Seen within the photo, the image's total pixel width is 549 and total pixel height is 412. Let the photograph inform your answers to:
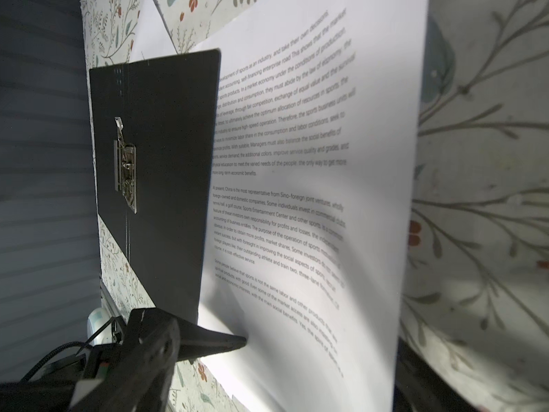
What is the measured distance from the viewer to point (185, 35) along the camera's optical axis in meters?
0.215

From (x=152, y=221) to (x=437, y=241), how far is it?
32.3 cm

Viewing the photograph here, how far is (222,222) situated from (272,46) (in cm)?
13.2

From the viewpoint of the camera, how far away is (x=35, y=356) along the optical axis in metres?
0.602

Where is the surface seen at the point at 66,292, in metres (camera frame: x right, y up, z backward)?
(-0.561, -0.219, -0.625)

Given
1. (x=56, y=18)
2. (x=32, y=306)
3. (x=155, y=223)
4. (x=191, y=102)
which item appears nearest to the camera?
(x=191, y=102)

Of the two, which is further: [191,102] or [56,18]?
[56,18]

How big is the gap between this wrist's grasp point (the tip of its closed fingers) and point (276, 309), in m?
0.076

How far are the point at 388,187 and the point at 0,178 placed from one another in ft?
2.500

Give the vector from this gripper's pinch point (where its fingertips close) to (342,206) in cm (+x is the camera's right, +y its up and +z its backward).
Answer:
(3.7, 4.8, -2.9)

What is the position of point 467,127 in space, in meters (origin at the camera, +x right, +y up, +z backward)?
(0.072, 0.028, -0.086)

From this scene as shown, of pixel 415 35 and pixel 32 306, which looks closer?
pixel 415 35

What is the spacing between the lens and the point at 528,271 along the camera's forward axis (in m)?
0.079

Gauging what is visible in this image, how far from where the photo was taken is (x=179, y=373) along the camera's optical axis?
308mm

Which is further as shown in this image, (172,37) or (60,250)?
(60,250)

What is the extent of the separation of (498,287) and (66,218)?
0.801 m

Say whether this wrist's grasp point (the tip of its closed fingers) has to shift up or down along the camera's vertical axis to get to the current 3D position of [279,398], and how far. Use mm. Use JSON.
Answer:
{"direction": "down", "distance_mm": 86}

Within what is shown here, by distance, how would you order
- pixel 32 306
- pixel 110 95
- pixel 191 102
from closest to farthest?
pixel 191 102 → pixel 110 95 → pixel 32 306

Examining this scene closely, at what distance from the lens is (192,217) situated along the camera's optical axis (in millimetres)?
238

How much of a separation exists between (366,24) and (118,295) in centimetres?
62.1

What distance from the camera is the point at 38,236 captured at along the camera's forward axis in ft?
1.846

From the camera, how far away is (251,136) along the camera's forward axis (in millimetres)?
167

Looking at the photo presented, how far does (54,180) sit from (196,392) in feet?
1.945

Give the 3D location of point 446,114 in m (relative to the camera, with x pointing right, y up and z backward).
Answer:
(0.067, 0.033, -0.090)

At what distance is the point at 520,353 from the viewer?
83mm

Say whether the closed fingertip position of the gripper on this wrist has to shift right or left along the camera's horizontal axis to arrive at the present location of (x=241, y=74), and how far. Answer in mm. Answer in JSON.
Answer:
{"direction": "left", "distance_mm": 24}

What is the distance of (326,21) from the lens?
119 mm
